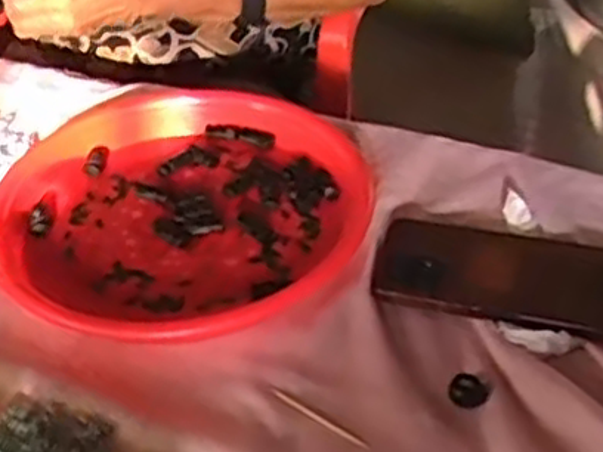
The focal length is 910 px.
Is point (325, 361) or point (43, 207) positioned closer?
point (325, 361)

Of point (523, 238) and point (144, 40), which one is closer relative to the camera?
point (523, 238)

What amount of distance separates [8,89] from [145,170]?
18.9 cm

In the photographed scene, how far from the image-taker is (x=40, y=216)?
0.63 metres

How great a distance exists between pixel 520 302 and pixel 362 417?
0.384ft

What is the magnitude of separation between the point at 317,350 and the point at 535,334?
120mm

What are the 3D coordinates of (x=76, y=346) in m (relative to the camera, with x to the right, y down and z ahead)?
(-0.132, 0.071, 0.531)

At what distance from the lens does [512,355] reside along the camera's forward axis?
51.8 cm

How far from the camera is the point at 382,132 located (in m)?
0.69

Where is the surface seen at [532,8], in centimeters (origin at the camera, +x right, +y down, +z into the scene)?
(49.7, -47.4, 201.2)

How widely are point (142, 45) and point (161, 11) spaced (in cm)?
7.5

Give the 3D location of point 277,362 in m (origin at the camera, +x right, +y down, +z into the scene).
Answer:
(-0.015, 0.077, 0.525)

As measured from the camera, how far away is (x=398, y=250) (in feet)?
1.92

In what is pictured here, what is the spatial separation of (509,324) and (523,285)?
0.092 feet

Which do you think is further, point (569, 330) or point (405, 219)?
point (405, 219)

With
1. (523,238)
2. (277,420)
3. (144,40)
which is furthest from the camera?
(144,40)

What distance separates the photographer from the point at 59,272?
1.944 feet

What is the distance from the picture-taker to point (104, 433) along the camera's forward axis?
0.49m

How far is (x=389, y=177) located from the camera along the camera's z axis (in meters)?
0.65

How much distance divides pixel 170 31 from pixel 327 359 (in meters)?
0.46

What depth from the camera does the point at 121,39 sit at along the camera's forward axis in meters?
0.90

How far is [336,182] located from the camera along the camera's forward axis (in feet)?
2.10

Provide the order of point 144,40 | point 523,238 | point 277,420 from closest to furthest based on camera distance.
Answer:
1. point 277,420
2. point 523,238
3. point 144,40
